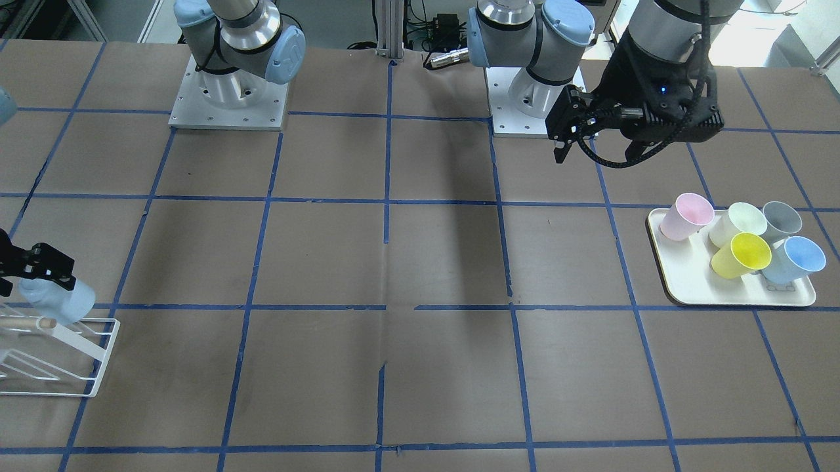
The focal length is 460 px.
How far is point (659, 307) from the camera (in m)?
0.875
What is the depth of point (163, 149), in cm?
101.1
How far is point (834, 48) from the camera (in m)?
1.200
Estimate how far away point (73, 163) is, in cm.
98.6
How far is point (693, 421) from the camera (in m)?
0.774
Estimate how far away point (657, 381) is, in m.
0.806
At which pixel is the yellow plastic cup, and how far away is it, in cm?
(747, 252), 89.1 cm
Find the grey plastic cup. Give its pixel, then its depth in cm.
(783, 221), 92.5 cm
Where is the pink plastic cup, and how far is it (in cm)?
(690, 212), 94.0 cm
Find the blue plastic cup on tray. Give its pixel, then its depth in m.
(791, 262), 0.861 m
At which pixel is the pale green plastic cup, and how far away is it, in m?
(744, 217), 0.923 m
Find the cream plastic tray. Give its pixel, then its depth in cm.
(688, 275), 91.0 cm
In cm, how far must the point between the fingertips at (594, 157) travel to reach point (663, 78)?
16.1
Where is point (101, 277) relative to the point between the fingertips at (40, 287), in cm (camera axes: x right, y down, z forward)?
-2.6, -0.1, 16.8
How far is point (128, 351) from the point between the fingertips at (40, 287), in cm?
17.4
